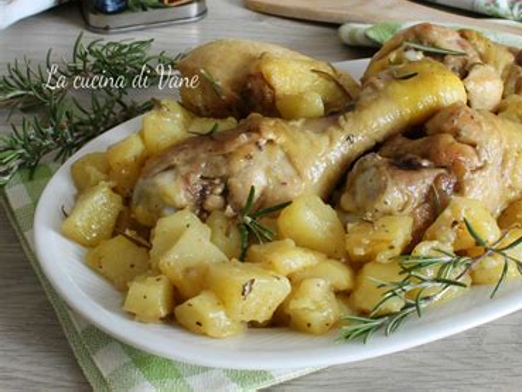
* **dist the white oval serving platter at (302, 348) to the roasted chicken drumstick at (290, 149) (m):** 0.11
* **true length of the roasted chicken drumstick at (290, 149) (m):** 0.16
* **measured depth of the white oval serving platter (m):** 0.62
